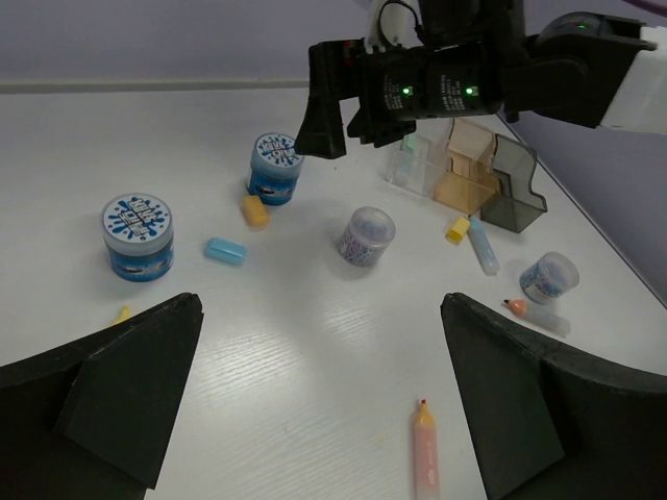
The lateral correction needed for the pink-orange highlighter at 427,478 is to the right.
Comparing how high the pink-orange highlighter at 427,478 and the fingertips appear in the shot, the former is lower.
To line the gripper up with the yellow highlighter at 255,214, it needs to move 0.09 m left.
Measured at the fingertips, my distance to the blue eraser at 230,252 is 0.33 m.
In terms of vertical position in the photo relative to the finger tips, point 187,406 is further down.
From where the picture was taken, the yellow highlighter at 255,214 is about 0.50 m away.
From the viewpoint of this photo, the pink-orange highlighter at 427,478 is 0.39 m away.
